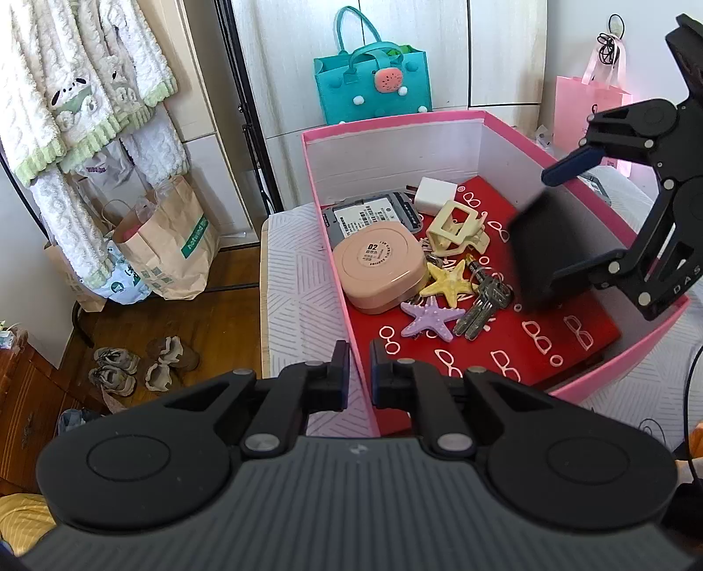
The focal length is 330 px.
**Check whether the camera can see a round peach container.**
yes

